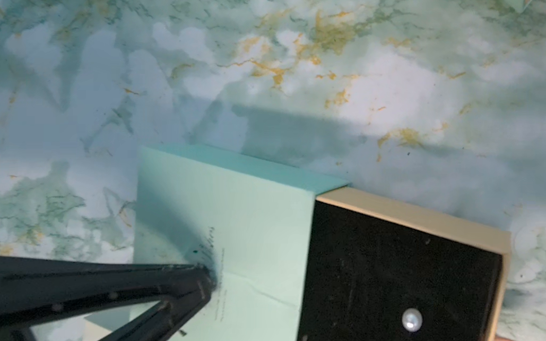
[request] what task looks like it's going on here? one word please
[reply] unboxing
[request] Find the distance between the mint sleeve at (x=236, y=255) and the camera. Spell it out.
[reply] Seventeen centimetres
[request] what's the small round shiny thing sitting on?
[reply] it's on the black surface inside the pulled-out part of the box.
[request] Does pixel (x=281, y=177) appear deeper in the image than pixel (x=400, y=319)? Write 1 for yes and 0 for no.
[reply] 1
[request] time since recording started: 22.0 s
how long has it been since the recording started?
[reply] 22.0 seconds
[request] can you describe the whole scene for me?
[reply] a mint green box lies on a marble-patterned surface with green, white and gold tones, and its tan-edged inner tray with a black inside is partly slid out. a small shiny round thing is on the black part. a dark gripper reaches in from the left over the mint part.
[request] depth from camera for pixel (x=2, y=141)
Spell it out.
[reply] Thirty-two centimetres
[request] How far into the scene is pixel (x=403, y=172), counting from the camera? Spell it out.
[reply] Fifteen centimetres
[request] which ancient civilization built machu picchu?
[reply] the inca
